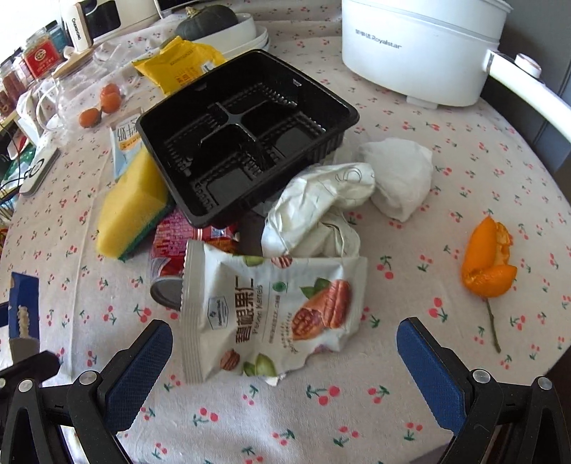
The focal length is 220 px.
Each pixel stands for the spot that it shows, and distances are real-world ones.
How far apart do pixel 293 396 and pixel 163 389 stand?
103mm

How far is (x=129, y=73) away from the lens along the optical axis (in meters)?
0.34

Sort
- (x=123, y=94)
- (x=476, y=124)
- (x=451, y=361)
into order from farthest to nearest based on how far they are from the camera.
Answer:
(x=123, y=94) > (x=476, y=124) > (x=451, y=361)

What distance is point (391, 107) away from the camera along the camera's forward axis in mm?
243

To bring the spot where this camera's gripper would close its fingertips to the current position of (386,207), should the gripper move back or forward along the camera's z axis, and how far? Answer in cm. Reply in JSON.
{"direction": "forward", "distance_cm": 4.0}

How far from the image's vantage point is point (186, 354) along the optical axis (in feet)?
0.40

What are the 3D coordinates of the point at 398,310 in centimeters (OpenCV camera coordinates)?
(8.5, 5.4, 15.6)

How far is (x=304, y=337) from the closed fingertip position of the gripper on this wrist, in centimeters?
2.7

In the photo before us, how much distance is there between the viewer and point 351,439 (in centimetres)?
11.2

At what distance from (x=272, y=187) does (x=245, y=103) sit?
99 millimetres

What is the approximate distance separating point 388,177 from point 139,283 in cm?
23.2

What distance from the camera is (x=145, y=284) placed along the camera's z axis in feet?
0.64

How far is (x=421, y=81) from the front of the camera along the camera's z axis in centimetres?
21.8

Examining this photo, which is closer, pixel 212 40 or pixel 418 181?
pixel 418 181

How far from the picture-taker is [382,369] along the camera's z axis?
0.445 feet

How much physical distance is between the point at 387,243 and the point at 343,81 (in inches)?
9.45

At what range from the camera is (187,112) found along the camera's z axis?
0.571 ft

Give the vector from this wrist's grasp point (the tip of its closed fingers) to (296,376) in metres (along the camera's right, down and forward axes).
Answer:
(0.008, 0.056, 0.012)

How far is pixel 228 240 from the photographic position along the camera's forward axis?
14.8 centimetres

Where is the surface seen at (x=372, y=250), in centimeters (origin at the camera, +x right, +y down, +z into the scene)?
(7.0, 1.1, 17.6)

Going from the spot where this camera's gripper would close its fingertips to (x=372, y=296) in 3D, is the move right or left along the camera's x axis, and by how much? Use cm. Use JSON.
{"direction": "right", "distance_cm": 6.5}

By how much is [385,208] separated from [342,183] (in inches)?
2.50

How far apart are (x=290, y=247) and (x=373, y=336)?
89 millimetres

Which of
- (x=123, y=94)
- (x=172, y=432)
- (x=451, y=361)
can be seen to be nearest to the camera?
(x=451, y=361)

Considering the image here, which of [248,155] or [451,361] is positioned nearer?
[451,361]

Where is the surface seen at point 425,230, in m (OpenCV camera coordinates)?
(0.119, -0.005, 0.175)

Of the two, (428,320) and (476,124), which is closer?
(428,320)
